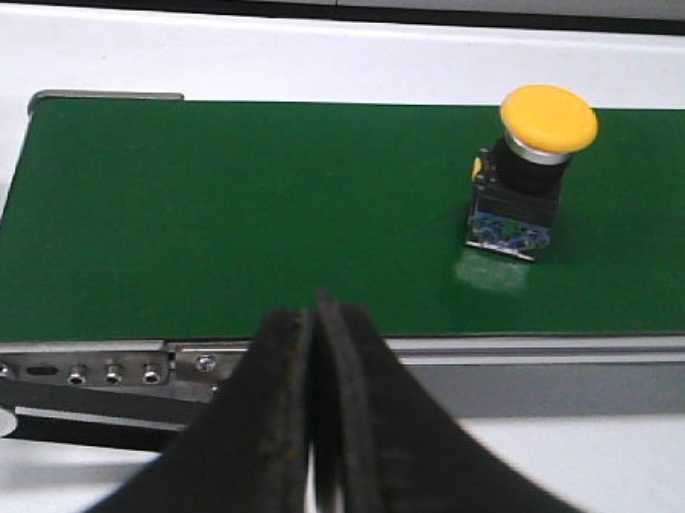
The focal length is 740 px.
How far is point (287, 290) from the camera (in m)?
0.319
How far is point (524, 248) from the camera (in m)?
0.339
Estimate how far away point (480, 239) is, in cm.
34.0
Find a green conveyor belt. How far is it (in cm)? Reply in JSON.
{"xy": [161, 219], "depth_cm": 34.0}
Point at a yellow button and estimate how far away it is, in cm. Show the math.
Pixel: (546, 116)
Edges: (501, 119), (596, 119)
Size in pixels = 596 - 501 = 95 px
Actual size ≈ 3.7 cm
Depth = focal length · actual size / size in pixels = 740 · 3.7 / 95 = 28.8 cm
